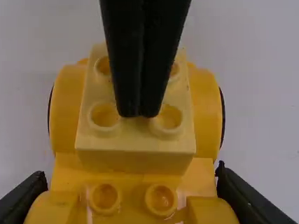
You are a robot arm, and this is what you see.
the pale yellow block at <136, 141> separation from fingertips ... 3.0 centimetres.
